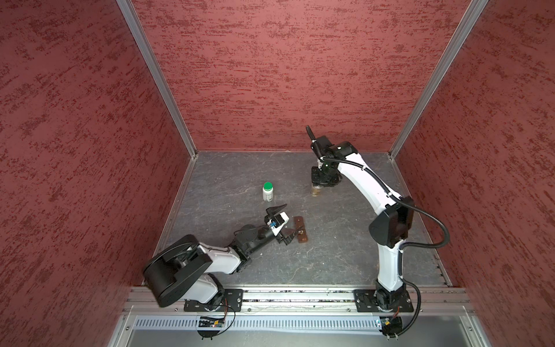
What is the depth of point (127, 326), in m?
0.71
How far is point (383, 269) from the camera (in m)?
0.63
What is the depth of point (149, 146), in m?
0.88
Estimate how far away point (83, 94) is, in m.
0.59
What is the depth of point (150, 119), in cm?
88.6
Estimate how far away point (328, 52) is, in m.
0.83
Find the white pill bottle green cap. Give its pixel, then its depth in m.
(268, 188), 0.957 m
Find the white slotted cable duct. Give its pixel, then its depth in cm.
(170, 323), 72.3 cm
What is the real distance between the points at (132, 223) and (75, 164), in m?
0.30
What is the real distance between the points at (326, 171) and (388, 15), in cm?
59.4
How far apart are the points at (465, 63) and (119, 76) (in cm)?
123.9
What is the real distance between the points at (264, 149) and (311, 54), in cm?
60.1
